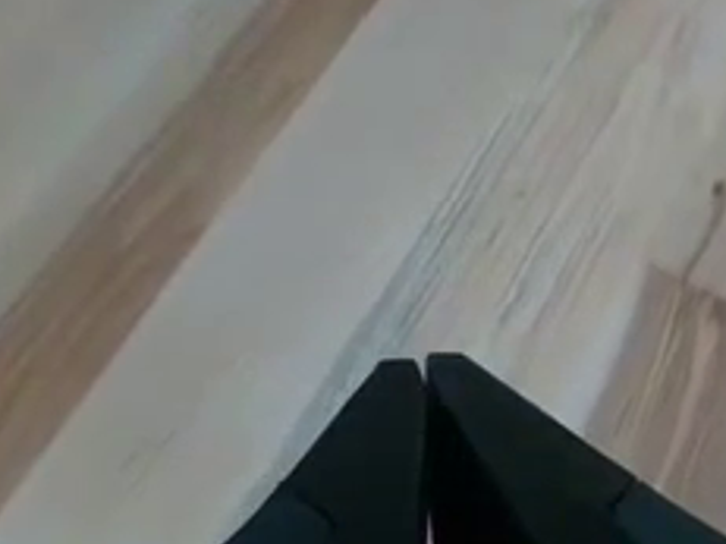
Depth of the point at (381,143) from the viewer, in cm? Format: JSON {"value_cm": 24.4}
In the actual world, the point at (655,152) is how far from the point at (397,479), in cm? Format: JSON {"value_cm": 17.8}
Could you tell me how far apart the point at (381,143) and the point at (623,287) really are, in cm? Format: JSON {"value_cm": 6.5}
